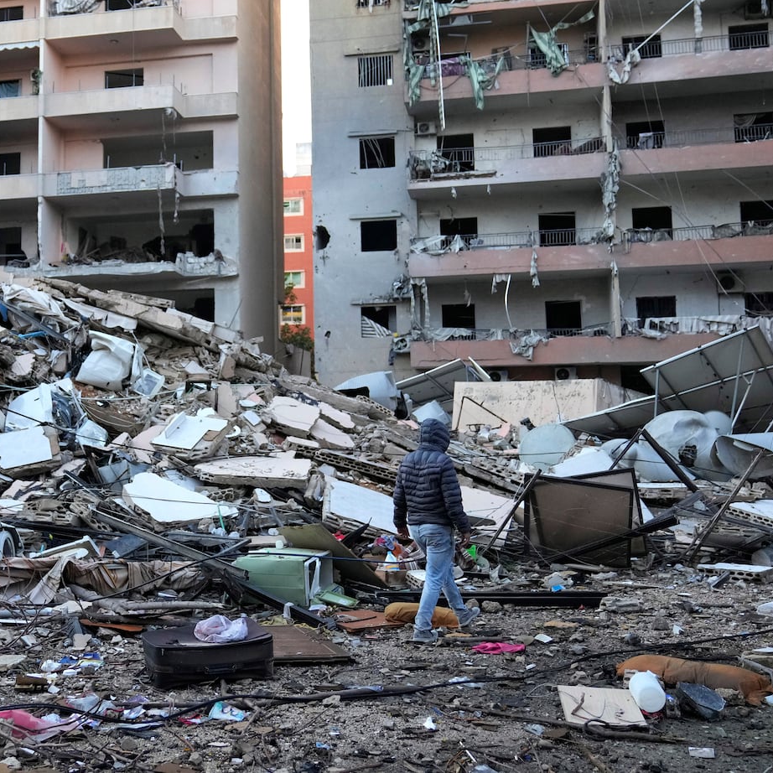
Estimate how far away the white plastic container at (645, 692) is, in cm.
459.8
